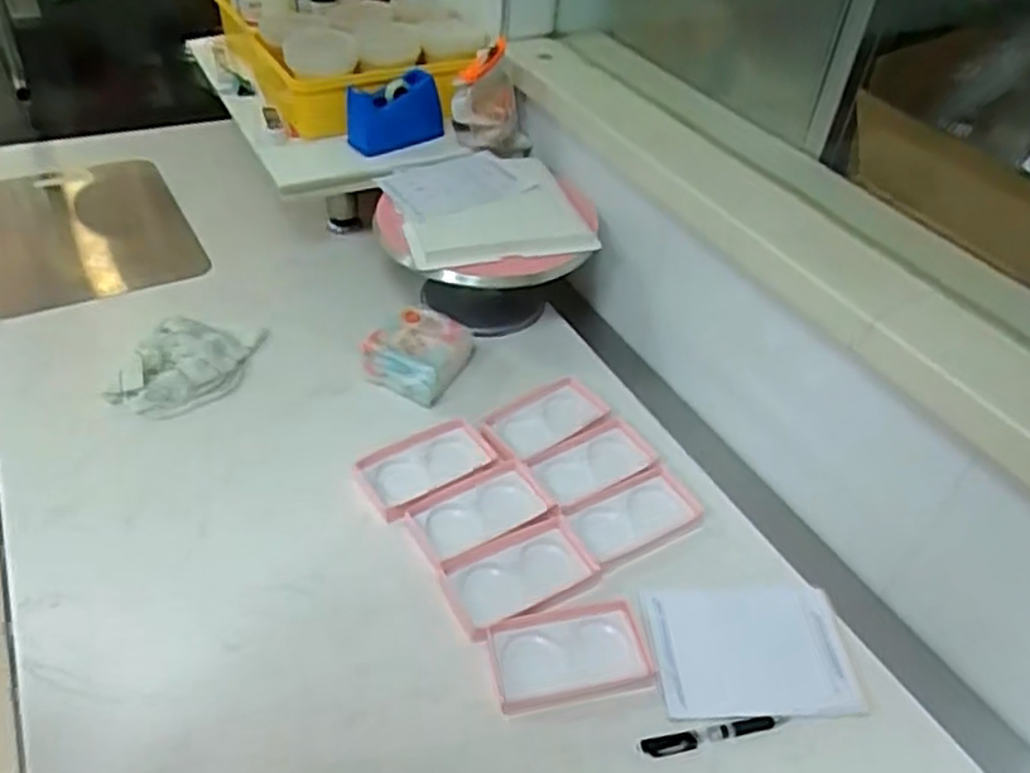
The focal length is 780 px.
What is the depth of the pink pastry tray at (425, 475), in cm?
88.9
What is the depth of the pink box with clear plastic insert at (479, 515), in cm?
84.6
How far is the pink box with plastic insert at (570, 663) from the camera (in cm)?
72.4
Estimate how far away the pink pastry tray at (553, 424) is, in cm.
94.9
